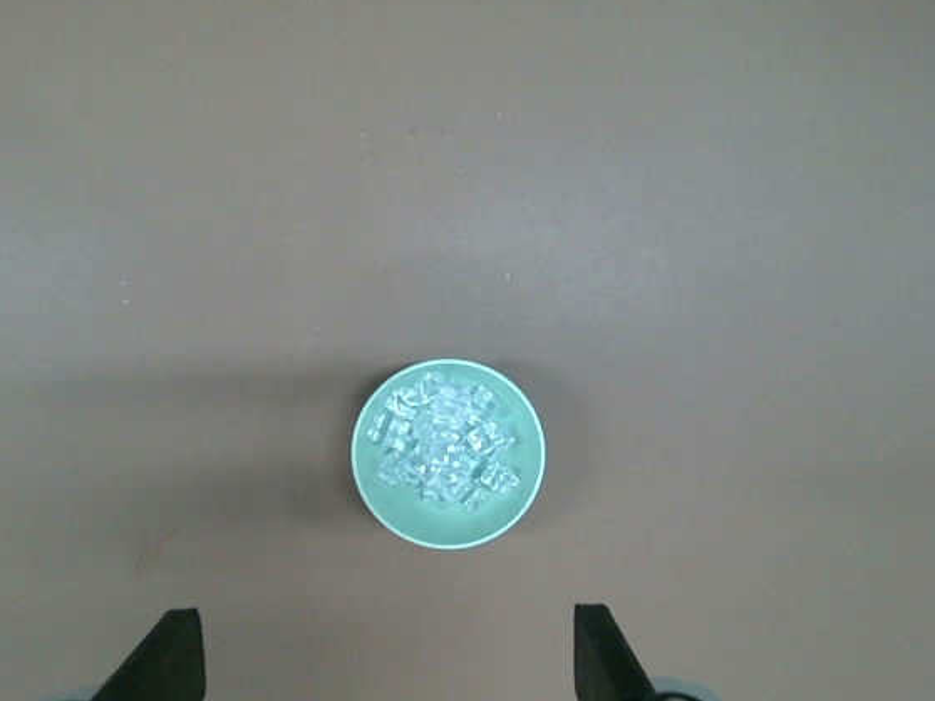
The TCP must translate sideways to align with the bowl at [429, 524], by 1.3 cm right.
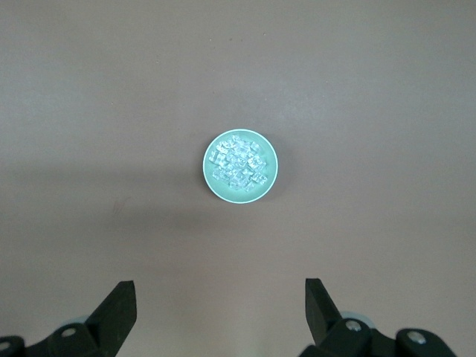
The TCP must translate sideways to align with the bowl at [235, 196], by 0.6 cm right.
